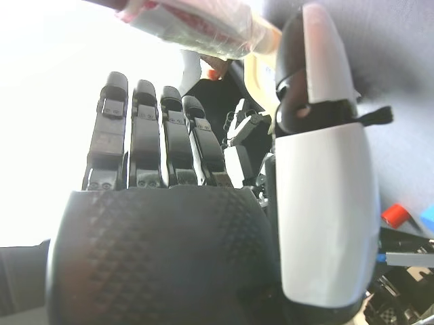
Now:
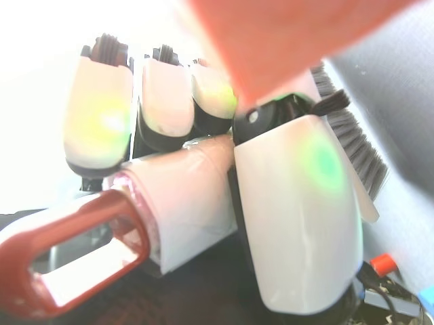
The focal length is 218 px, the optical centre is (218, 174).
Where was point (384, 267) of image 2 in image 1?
[397, 218]
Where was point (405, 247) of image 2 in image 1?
[406, 183]
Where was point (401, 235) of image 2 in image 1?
[397, 170]
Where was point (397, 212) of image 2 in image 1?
[384, 146]
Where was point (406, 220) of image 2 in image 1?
[393, 149]
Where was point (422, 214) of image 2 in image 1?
[401, 133]
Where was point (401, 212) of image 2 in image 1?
[386, 143]
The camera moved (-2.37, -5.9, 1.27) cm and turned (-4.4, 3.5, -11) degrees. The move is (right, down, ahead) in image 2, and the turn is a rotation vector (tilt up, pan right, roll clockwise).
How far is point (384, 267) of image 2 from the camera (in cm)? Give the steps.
In image 1: (397, 218)
Lens distortion: too large to triangulate
Depth by eye ~ 33.5 cm
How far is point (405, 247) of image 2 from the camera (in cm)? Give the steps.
In image 1: (406, 183)
Lens distortion: too large to triangulate
Depth by eye ~ 26.1 cm
